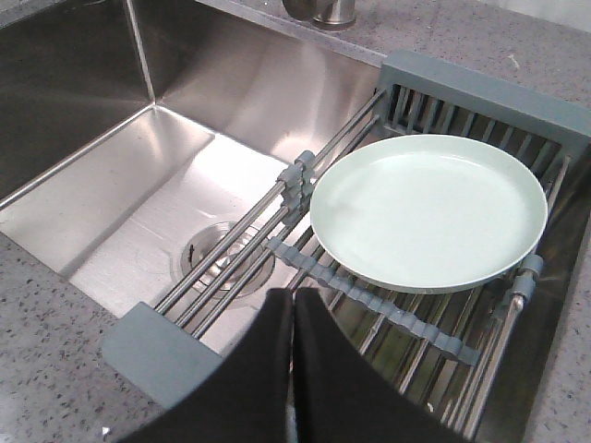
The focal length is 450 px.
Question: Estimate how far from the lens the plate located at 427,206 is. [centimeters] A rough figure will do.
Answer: ~40 cm.

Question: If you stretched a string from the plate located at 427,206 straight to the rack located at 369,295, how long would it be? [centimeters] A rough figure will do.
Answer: ~10 cm.

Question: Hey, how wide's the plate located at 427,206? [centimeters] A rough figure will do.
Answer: ~18 cm.

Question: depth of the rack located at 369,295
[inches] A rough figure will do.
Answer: ~14 in.

